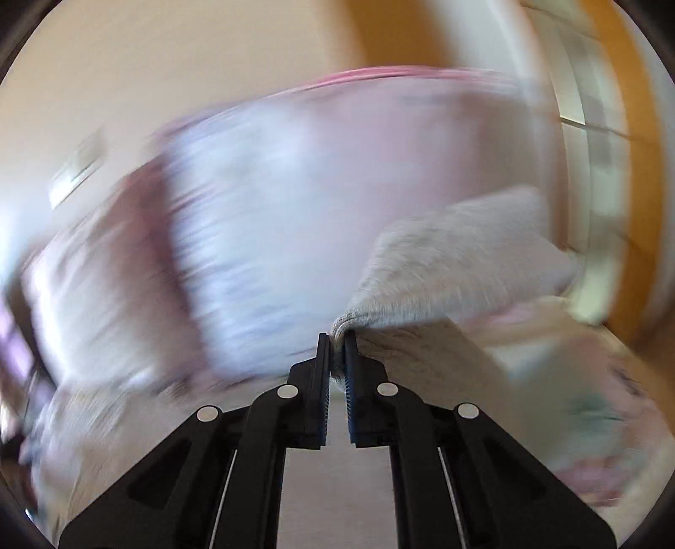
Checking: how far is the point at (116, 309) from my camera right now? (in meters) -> 0.238 m.
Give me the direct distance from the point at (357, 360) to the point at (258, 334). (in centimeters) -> 18.6 cm.
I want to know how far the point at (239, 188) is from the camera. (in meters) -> 0.218 m.
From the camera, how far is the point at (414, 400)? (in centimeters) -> 6.8 cm.
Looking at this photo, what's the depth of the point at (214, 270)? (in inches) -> 9.3 in.
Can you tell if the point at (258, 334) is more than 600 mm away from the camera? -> No.
